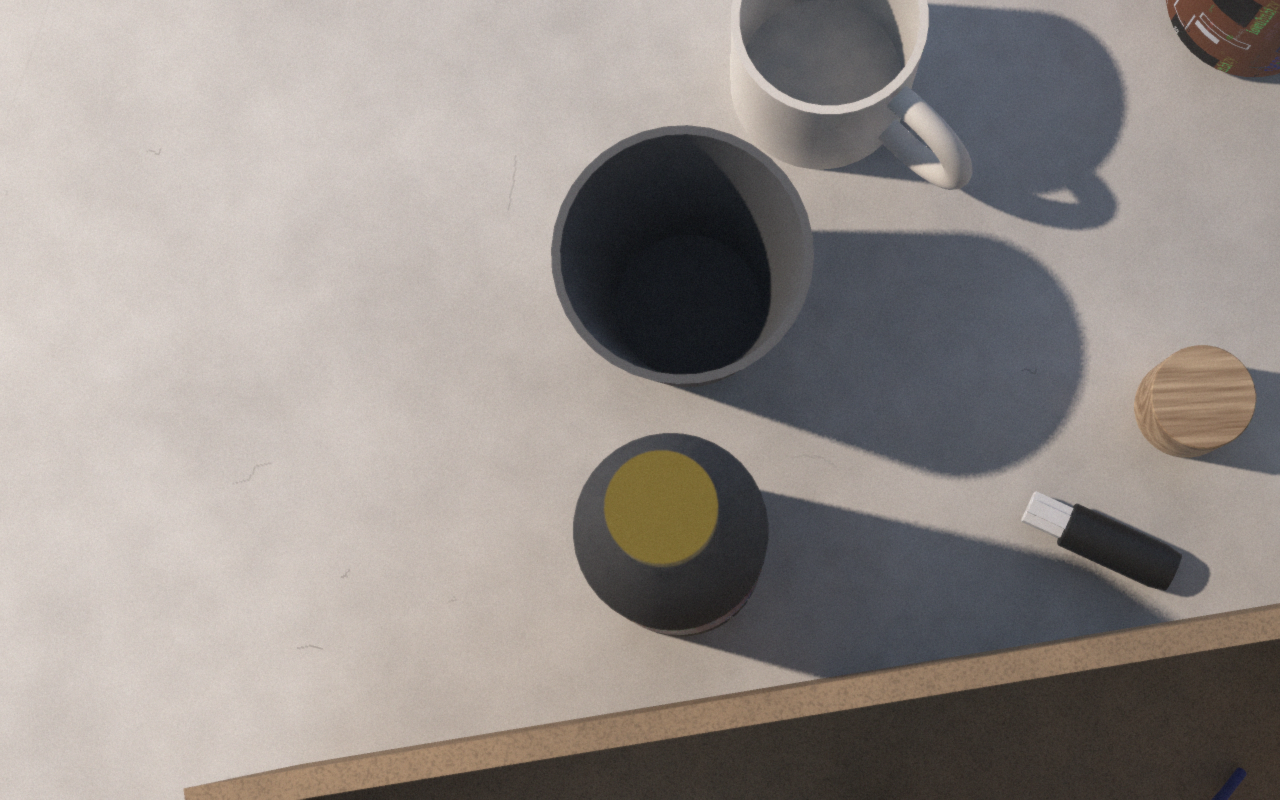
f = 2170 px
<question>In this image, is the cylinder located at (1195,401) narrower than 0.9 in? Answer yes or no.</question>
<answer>no</answer>
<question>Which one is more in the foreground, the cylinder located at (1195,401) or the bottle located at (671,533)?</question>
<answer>the bottle</answer>
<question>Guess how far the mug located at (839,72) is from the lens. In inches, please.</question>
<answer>32.1 in</answer>
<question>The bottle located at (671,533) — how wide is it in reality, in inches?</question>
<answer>2.3 in</answer>
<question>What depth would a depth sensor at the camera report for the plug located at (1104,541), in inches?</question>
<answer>30.7 in</answer>
